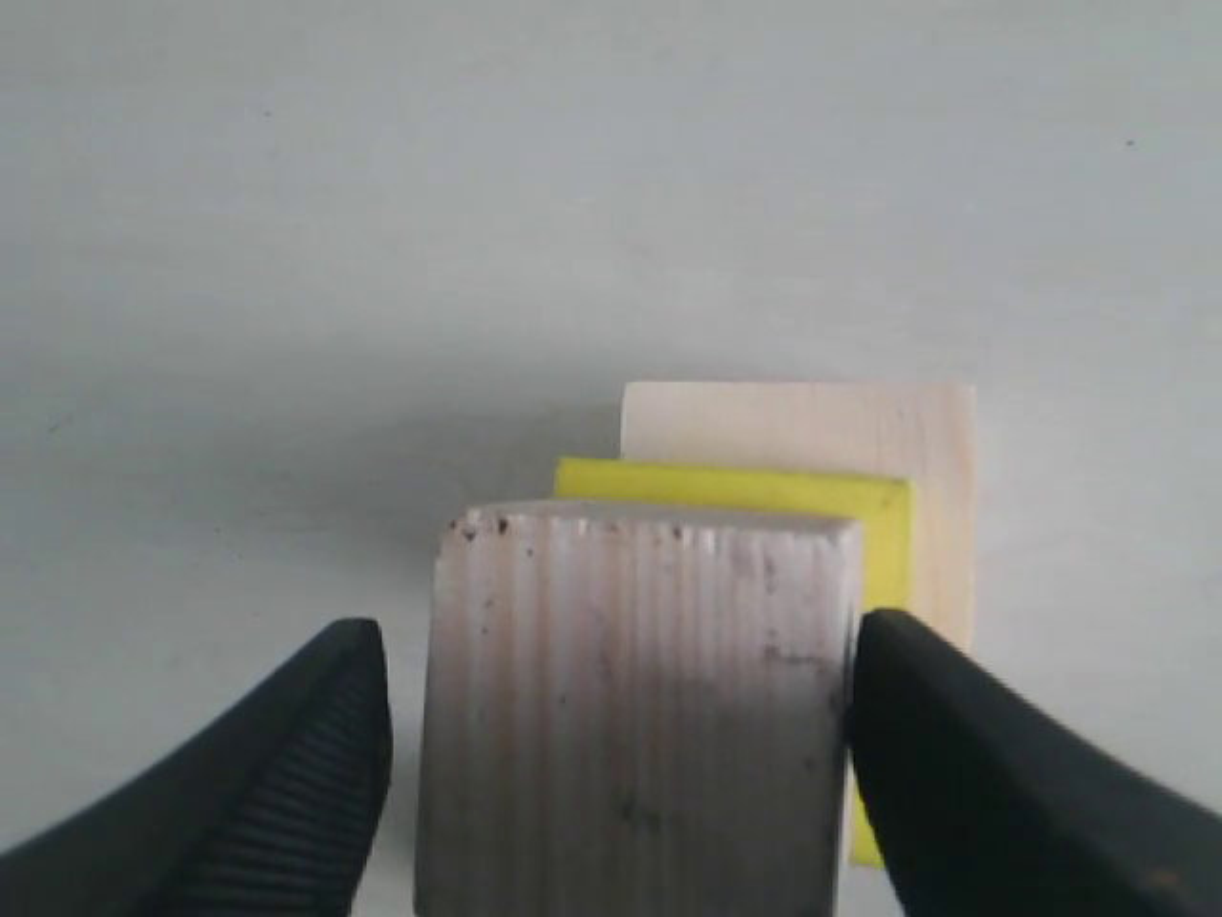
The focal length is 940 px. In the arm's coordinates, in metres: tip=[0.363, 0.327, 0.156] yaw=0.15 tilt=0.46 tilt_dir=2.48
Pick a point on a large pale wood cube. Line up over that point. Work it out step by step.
Large pale wood cube: at (634, 753)
Going straight down, the gripper lands at: (619, 686)
Offset right in the picture: about 0.007 m
Offset up in the picture: about -0.001 m
Picture right, in the arm's axes = (cos(yaw), sin(yaw)) = (cos(0.15), sin(0.15)) = (0.989, 0.149)
Picture up, in the arm's axes = (-sin(yaw), cos(yaw)) = (-0.149, 0.989)
Move = offset right * picture right + offset up * picture up = 0.007 * (0.989, 0.149) + (-0.001) * (-0.149, 0.989) = (0.007, 0.000) m
New position = tip + move = (0.363, 0.327) + (0.007, 0.000) = (0.370, 0.327) m
Length of the move = sqrt(0.007^2 + 0.000^2) = 0.007 m
Lined up to begin with (within 0.02 m)? 0.007 < 0.02, so yes
